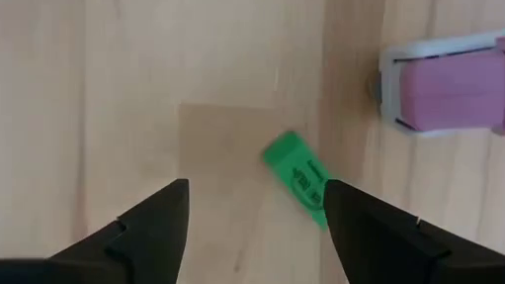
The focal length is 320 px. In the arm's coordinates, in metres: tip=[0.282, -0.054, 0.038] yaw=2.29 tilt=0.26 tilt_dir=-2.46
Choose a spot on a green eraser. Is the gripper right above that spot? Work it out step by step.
Green eraser: at (297, 176)
Going straight down, the gripper lands at: (251, 164)
Error right in the picture ≈ 0.022 m
Error up in the picture ≈ -0.006 m
Picture right, in the arm's axes = (cos(yaw), sin(yaw)) = (cos(2.29), sin(2.29)) = (-0.659, 0.752)
Picture up, in the arm's axes = (-sin(yaw), cos(yaw)) = (-0.752, -0.659)
Move = error right × picture right + error up × picture up = 0.022 × (-0.659, 0.752) + (-0.006) × (-0.752, -0.659) = (-0.010, 0.020) m
Target = tip + move = (0.282, -0.054) + (-0.010, 0.020) = (0.272, -0.034) m
Length of the move = √((-0.010)² + 0.020²) = 0.022 m
Lined up (within 0.02 m)? 0.022 ≥ 0.02, so no
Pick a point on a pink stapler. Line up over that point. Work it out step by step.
Pink stapler: at (470, 81)
Going straight down, the gripper lands at: (251, 164)
Error right in the picture ≈ 0.071 m
Error up in the picture ≈ 0.037 m
Picture right, in the arm's axes = (cos(yaw), sin(yaw)) = (cos(2.29), sin(2.29)) = (-0.659, 0.752)
Picture up, in the arm's axes = (-sin(yaw), cos(yaw)) = (-0.752, -0.659)
Move = error right × picture right + error up × picture up = 0.071 × (-0.659, 0.752) + 0.037 × (-0.752, -0.659) = (-0.075, 0.029) m
Target = tip + move = (0.282, -0.054) + (-0.075, 0.029) = (0.207, -0.025) m
Length of the move = √((-0.075)² + 0.029²) = 0.080 m
Lined up to begin with (within 0.02 m)? 0.080 ≥ 0.02, so no
